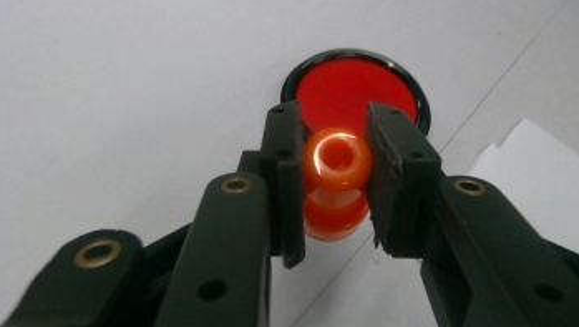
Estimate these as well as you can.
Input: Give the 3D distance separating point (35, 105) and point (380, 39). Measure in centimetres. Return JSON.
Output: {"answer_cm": 17.6}
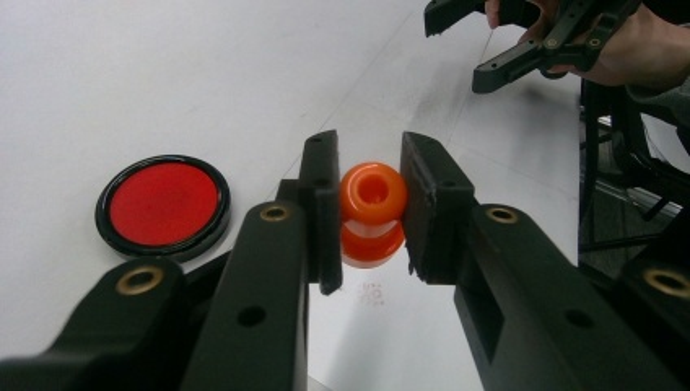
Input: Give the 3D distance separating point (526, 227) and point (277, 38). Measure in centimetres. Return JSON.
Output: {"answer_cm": 31.4}
